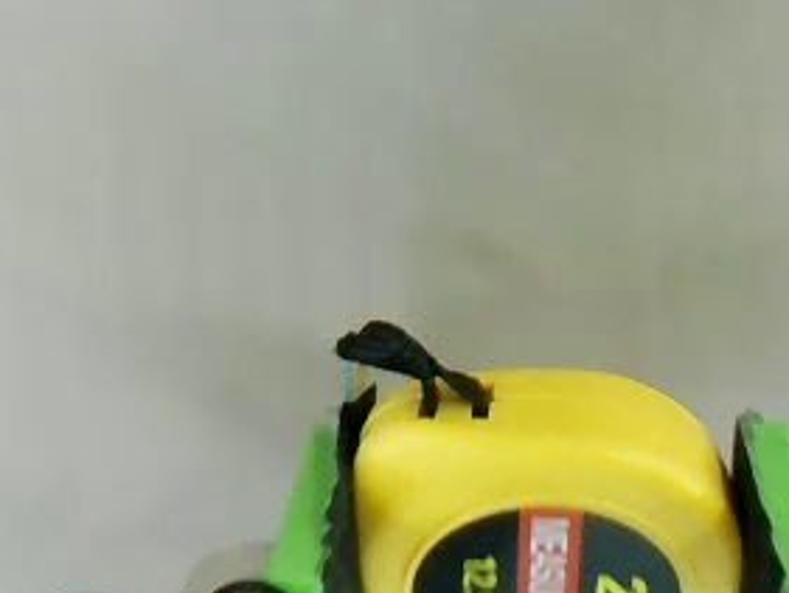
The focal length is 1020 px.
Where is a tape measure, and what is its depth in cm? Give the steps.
Pixel: (548, 538)
Opposite edges: (357, 532), (737, 532)
Span in pixels = 737 - 357 = 380 px
Actual span ~ 4.8 cm
Distance = focal length * actual span / span in pixels = 1020 * 4.8 / 380 = 12.9 cm
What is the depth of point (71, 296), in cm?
18.8
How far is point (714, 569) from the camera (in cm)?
12.3
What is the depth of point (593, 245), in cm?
18.5
